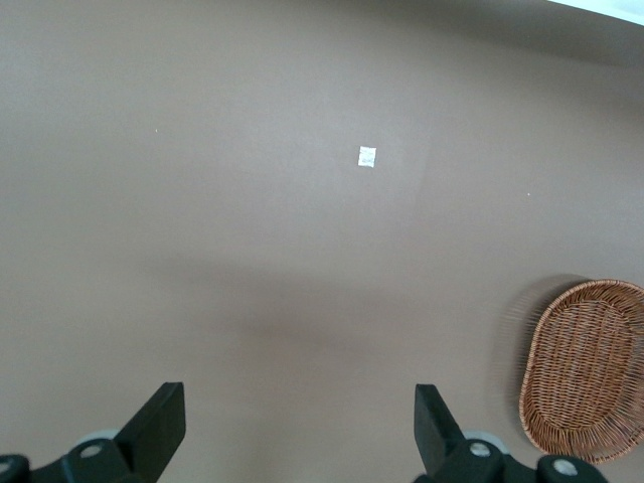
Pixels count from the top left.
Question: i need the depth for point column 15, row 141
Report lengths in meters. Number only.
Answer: 0.57

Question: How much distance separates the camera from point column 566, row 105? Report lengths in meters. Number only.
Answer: 0.58

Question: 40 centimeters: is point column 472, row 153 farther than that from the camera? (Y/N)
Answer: Y.

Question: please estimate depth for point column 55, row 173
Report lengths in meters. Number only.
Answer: 0.58

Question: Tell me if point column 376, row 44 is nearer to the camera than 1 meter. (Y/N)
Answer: Y.

